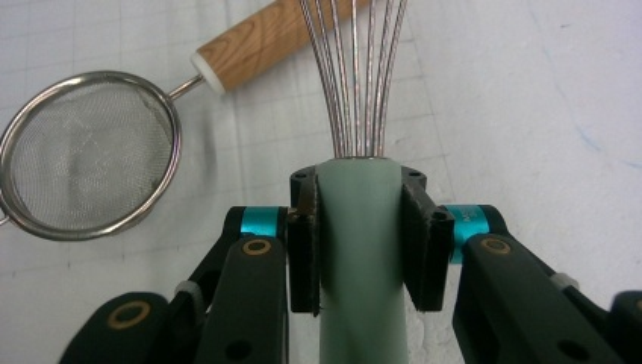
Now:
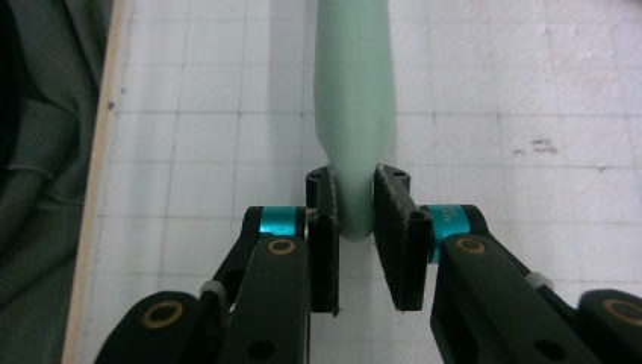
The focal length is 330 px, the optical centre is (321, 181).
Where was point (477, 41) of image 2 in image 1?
out of view
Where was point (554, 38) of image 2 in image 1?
out of view
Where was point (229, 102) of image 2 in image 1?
out of view
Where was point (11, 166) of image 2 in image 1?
out of view
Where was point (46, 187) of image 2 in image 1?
out of view
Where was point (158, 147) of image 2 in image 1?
out of view
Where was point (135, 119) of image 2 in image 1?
out of view
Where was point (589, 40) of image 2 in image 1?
out of view
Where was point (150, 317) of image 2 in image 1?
on the gripper
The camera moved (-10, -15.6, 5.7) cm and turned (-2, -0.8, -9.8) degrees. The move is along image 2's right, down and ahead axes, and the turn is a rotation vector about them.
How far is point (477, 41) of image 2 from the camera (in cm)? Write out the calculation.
Match in image 1: out of view, so can't triangulate
Depth ≈ 12.7 cm
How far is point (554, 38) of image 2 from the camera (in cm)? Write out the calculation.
Match in image 1: out of view, so can't triangulate
Depth ≈ 12.7 cm
